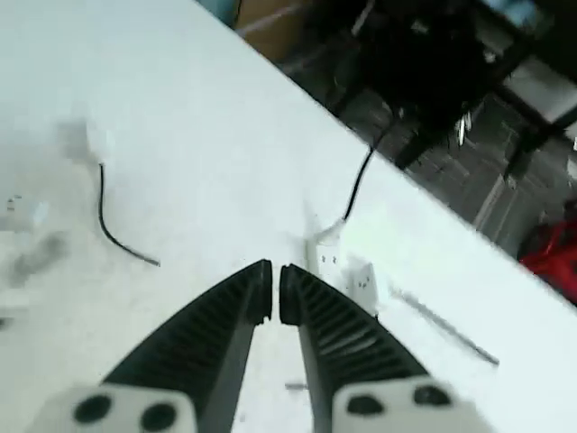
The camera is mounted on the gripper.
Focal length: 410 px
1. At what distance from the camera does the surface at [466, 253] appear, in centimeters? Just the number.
49.1
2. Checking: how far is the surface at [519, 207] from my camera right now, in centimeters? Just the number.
171.3
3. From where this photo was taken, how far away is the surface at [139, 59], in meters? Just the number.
0.487
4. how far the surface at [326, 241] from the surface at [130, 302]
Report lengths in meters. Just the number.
0.193
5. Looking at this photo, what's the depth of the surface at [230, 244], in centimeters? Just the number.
40.2
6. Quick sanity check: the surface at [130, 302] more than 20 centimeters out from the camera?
Yes
